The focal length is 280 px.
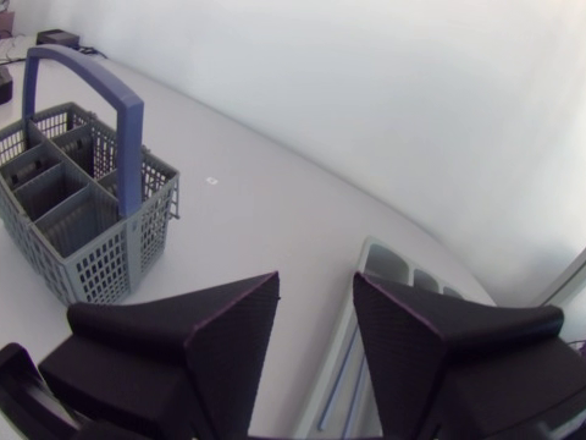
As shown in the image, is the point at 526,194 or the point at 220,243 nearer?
the point at 220,243

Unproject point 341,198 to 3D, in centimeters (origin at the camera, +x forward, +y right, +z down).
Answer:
(60.0, 10.5, -4.7)

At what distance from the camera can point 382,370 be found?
0.071 metres

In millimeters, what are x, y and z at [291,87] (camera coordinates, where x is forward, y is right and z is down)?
(609, -9, -315)

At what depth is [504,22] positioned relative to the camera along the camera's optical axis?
36.1cm

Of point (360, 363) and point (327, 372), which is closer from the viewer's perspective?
point (327, 372)

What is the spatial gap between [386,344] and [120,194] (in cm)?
19.9

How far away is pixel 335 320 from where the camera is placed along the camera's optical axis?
0.347m

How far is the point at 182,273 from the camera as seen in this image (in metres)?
0.311

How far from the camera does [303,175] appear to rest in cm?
60.5

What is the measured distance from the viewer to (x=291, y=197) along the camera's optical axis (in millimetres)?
523

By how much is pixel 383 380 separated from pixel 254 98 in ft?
2.264

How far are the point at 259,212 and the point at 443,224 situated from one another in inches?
19.88

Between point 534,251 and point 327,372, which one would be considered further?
point 534,251

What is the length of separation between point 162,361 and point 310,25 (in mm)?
669

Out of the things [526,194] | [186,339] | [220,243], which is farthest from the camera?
[526,194]

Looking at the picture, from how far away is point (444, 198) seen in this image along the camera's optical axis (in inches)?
24.84

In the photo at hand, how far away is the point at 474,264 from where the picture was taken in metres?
0.696

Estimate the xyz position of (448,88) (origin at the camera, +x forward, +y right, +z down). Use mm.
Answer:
(497, 342, -292)

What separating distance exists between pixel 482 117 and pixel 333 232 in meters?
0.444

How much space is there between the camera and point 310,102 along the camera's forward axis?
61.5cm

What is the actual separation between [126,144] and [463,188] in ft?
2.298

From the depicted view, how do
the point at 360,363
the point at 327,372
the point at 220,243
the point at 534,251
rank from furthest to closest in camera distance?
the point at 534,251 > the point at 220,243 > the point at 360,363 > the point at 327,372
